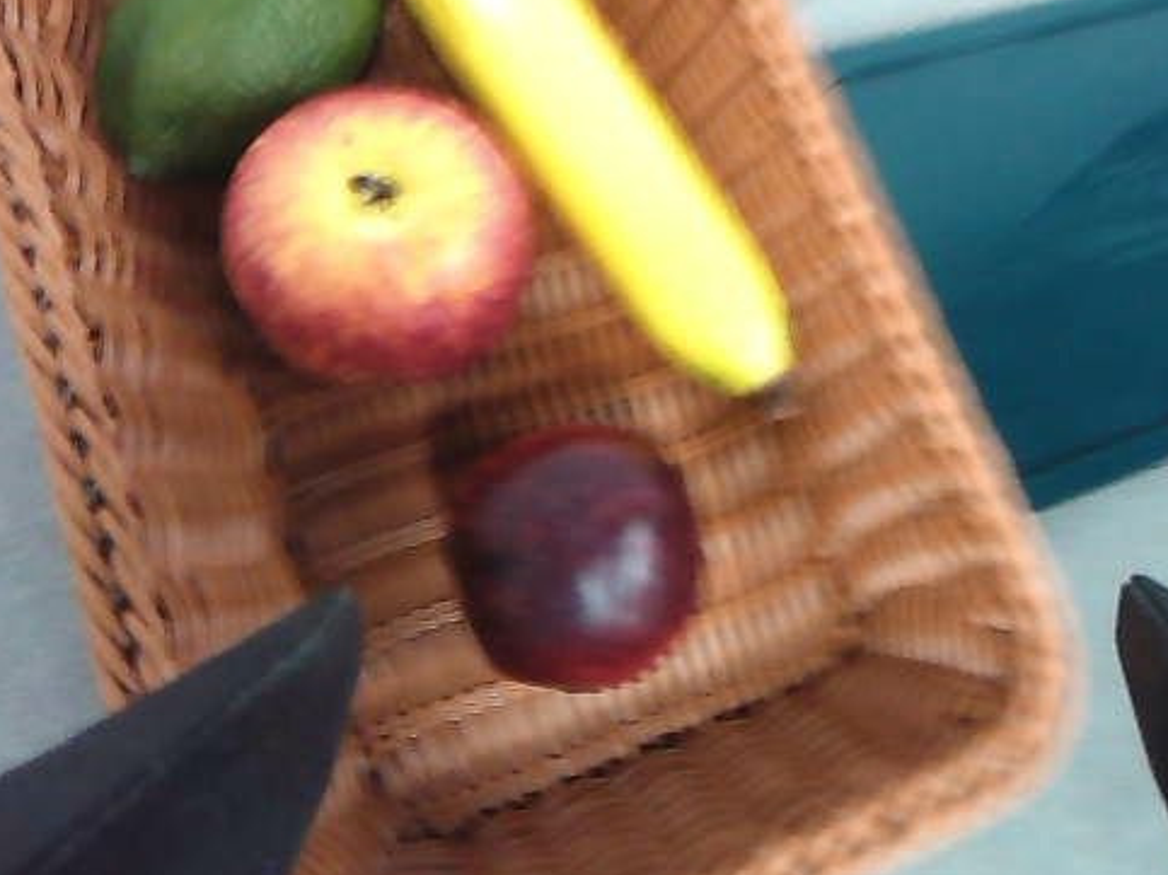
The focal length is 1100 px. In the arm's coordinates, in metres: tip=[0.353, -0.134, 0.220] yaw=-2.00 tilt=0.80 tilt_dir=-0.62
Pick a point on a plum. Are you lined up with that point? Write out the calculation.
Plum: at (574, 557)
Where the gripper would land if it went straight down: (621, 741)
Gap right in the image ≈ -0.016 m
Gap up in the image ≈ 0.031 m
Image right, in the arm's axes = (cos(yaw), sin(yaw)) = (cos(-2.00), sin(-2.00)) = (-0.416, -0.909)
Image up, in the arm's axes = (-sin(yaw), cos(yaw)) = (0.909, -0.416)
Move = gap right × image right + gap up × image up = -0.016 × (-0.416, -0.909) + 0.031 × (0.909, -0.416) = (0.035, 0.002) m
Goal = tip + move = (0.353, -0.134) + (0.035, 0.002) = (0.388, -0.132) m
Length of the move = √(0.035² + 0.002²) = 0.035 m
Lined up (within 0.02 m)? 0.035 ≥ 0.02, so no
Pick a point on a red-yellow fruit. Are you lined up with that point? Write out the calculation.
Red-yellow fruit: at (380, 235)
Where the gripper would land if it went straight down: (621, 741)
Gap right in the image ≈ -0.063 m
Gap up in the image ≈ 0.097 m
Image right, in the arm's axes = (cos(yaw), sin(yaw)) = (cos(-2.00), sin(-2.00)) = (-0.416, -0.909)
Image up, in the arm's axes = (-sin(yaw), cos(yaw)) = (0.909, -0.416)
Move = gap right × image right + gap up × image up = -0.063 × (-0.416, -0.909) + 0.097 × (0.909, -0.416) = (0.114, 0.017) m
Goal = tip + move = (0.353, -0.134) + (0.114, 0.017) = (0.467, -0.117) m
Length of the move = √(0.114² + 0.017²) = 0.115 m
Lined up (within 0.02 m)? 0.115 ≥ 0.02, so no
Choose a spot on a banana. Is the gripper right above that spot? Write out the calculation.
Banana: at (545, 85)
Where the gripper would land if it went straight down: (621, 741)
Gap right in the image ≈ -0.031 m
Gap up in the image ≈ 0.154 m
Image right, in the arm's axes = (cos(yaw), sin(yaw)) = (cos(-2.00), sin(-2.00)) = (-0.416, -0.909)
Image up, in the arm's axes = (-sin(yaw), cos(yaw)) = (0.909, -0.416)
Move = gap right × image right + gap up × image up = -0.031 × (-0.416, -0.909) + 0.154 × (0.909, -0.416) = (0.153, -0.036) m
Goal = tip + move = (0.353, -0.134) + (0.153, -0.036) = (0.506, -0.170) m
Length of the move = √(0.153² + (-0.036)²) = 0.157 m
Lined up (within 0.02 m)? 0.157 ≥ 0.02, so no
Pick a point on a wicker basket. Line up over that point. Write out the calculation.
Wicker basket: at (97, 375)
Where the gripper would land if it went straight down: (621, 741)
Gap right in the image ≈ -0.119 m
Gap up in the image ≈ 0.067 m
Image right, in the arm's axes = (cos(yaw), sin(yaw)) = (cos(-2.00), sin(-2.00)) = (-0.416, -0.909)
Image up, in the arm's axes = (-sin(yaw), cos(yaw)) = (0.909, -0.416)
Move = gap right × image right + gap up × image up = -0.119 × (-0.416, -0.909) + 0.067 × (0.909, -0.416) = (0.110, 0.080) m
Goal = tip + move = (0.353, -0.134) + (0.110, 0.080) = (0.463, -0.054) m
Length of the move = √(0.110² + 0.080²) = 0.136 m
Lined up before the move (within 0.02 m)? 0.136 ≥ 0.02, so no
